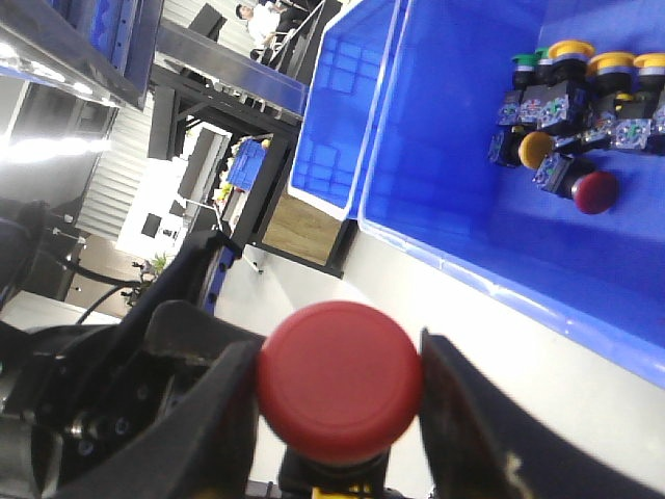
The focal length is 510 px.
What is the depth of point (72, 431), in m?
0.167
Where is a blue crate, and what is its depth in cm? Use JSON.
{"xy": [328, 172], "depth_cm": 105.5}
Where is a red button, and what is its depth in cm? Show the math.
Position in the image: (340, 374)
Opposite edges: (282, 323), (396, 438)
Apparent size = sqrt((396 - 282)^2 + (438 - 323)^2) = 162 px
Actual size: about 3.2 cm
Distance = focal length * actual size / apparent size = 510 * 3.2 / 162 = 10.1 cm
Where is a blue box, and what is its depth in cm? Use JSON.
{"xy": [580, 272], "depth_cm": 46.2}
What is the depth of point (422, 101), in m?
0.572
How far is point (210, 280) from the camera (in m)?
0.227
